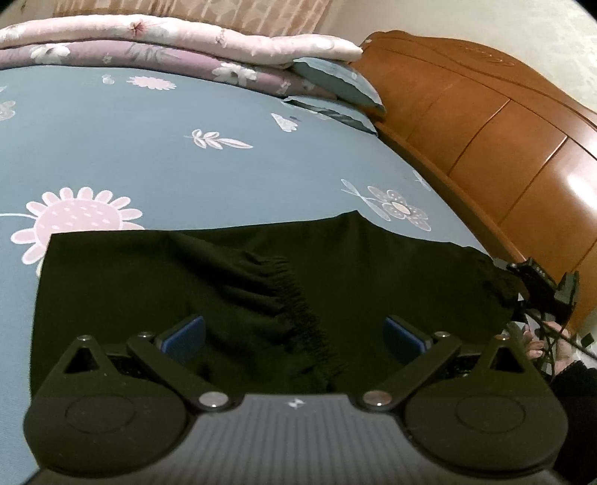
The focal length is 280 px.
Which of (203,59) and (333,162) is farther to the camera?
(203,59)

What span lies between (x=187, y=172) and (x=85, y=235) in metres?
0.188

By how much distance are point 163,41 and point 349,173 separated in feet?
2.664

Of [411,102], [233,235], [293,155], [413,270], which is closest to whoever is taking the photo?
[233,235]

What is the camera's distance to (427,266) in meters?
0.388

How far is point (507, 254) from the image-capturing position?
1.912 feet

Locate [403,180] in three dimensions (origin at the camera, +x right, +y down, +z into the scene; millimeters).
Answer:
(308, -207, 741)

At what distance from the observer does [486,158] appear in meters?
0.674

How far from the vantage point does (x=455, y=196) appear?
2.452 ft

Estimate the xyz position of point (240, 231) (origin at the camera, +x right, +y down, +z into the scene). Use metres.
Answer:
(-0.056, -0.022, 0.279)

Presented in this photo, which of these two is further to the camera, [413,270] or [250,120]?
[250,120]

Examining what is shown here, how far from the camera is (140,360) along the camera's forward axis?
0.076 m

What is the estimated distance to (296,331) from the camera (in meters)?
0.194

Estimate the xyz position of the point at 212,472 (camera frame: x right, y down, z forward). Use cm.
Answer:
(-1.5, 3.9, 3.6)

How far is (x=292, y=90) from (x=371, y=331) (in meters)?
0.987

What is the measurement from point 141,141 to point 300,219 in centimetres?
27.5

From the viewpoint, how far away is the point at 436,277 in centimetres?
37.9

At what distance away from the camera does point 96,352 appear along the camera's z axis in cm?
7.1

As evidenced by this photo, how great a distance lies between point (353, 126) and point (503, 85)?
64.1cm

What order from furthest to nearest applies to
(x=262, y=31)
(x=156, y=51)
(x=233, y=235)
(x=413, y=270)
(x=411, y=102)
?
(x=262, y=31)
(x=411, y=102)
(x=156, y=51)
(x=413, y=270)
(x=233, y=235)

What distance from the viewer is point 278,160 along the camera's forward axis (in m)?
0.484

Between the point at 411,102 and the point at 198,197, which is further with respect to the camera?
the point at 411,102

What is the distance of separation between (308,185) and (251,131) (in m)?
0.204
